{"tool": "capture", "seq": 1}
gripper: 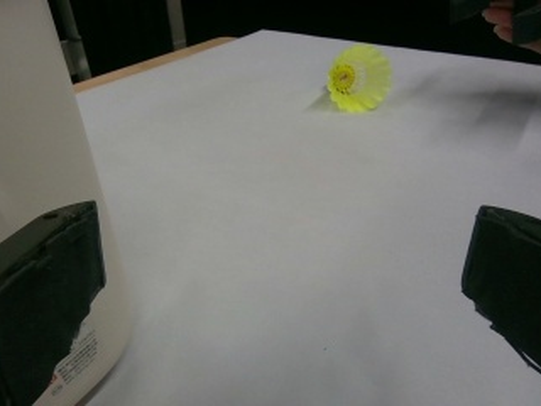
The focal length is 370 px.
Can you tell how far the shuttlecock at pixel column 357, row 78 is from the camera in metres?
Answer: 0.375 m
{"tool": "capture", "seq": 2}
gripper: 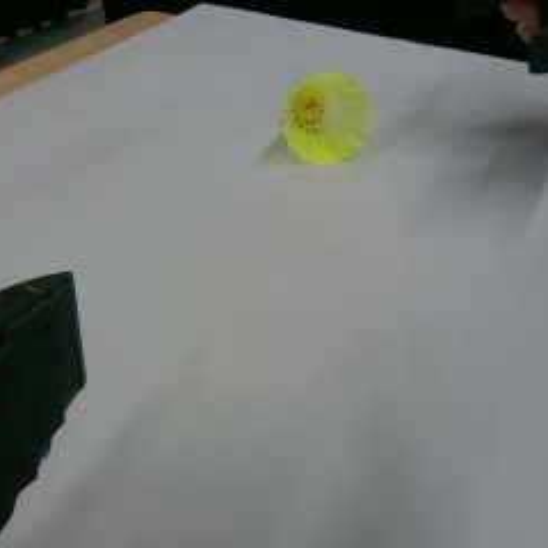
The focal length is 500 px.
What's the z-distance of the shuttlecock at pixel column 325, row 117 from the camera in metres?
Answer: 0.356 m
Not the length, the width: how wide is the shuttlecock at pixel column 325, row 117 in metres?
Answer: 0.063 m
